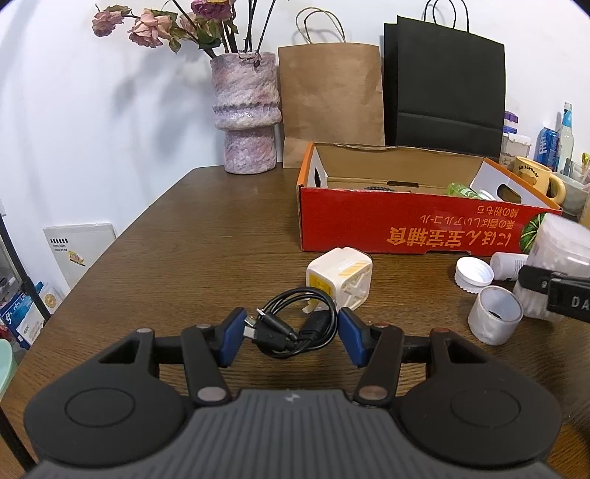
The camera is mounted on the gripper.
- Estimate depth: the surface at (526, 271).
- 6.4 inches from the camera.
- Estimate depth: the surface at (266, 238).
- 12.3 inches from the camera.
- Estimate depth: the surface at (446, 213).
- 9.4 inches from the camera.
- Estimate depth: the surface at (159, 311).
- 8.4 inches from the camera.
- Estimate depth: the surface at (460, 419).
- 1.7 inches from the camera.
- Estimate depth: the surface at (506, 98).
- 18.6 inches from the camera.
